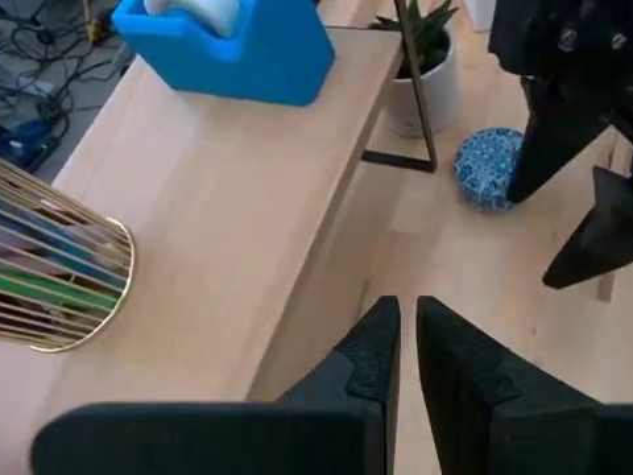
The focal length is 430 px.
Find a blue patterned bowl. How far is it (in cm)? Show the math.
Pixel: (487, 166)
Endpoints: (480, 207), (491, 127)
Size in pixels = √((491 - 480)² + (207 - 127)²) = 81 px
True size ≈ 6.4 cm
Depth = focal length · true size / size in pixels = 430 · 6.4 / 81 = 34.0 cm
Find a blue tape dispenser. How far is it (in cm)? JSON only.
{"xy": [230, 45], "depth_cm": 22.8}
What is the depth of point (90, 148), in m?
0.280
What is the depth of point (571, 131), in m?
0.264
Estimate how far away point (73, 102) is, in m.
1.969
